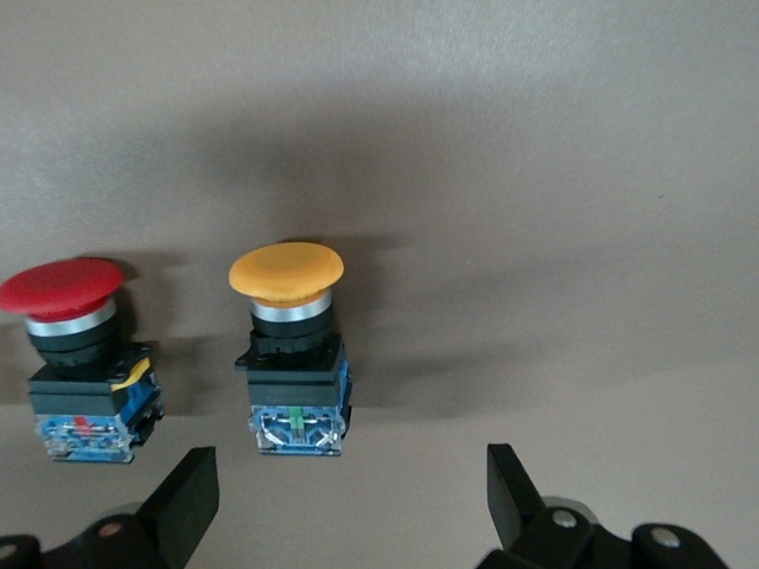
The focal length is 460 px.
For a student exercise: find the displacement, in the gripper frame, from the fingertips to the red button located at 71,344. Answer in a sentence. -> Move 0.103 meters left, 0.038 meters up and 0.009 meters forward.
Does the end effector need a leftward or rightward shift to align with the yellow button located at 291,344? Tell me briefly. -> Hmm, left.
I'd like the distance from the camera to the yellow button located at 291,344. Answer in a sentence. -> The depth is 0.164 meters.
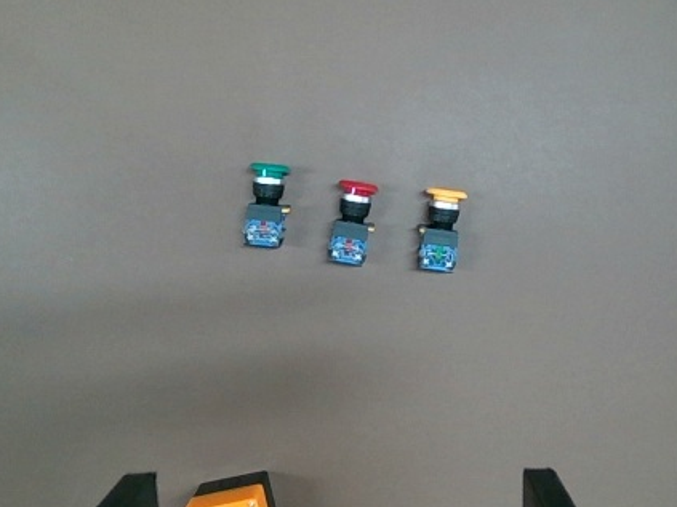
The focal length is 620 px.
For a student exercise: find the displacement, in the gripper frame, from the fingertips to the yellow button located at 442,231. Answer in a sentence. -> Move 0.072 meters right, 0.035 meters up and 0.425 meters forward.
